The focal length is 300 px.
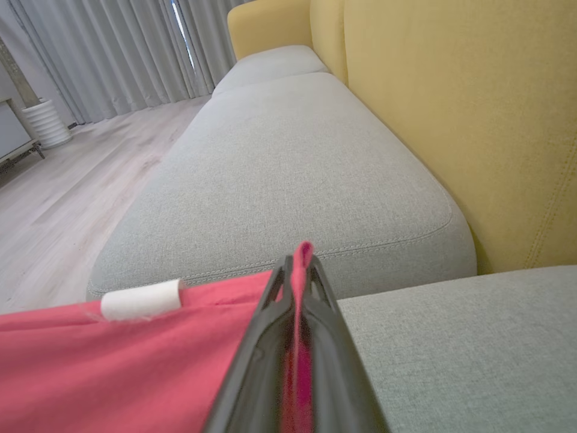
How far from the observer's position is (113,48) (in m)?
2.964

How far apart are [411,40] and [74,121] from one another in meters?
3.742

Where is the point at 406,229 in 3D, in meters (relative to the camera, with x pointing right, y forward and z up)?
(0.148, 0.370, -0.017)

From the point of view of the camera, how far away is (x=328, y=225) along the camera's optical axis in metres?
0.382

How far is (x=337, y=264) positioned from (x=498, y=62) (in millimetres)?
290

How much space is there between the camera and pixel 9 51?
255.0 centimetres

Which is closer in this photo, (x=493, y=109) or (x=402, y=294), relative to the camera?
(x=402, y=294)

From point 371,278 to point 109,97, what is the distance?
3.667 meters

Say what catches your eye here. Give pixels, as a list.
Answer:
- rolled white label (140,298)
- red hem (90,373)

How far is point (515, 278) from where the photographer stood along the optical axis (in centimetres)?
26.0

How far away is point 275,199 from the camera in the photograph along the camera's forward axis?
43.4 cm

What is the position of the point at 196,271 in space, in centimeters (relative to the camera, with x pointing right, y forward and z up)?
(-11.9, 37.8, -7.1)

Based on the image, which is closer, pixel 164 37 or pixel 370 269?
pixel 370 269

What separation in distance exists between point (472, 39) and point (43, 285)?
1.310 meters

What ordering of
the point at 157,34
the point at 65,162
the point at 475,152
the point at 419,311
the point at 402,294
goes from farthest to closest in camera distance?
the point at 157,34 → the point at 65,162 → the point at 475,152 → the point at 402,294 → the point at 419,311

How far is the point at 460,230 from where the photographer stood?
378 millimetres

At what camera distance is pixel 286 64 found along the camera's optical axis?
59.54 inches

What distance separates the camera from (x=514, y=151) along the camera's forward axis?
0.323m
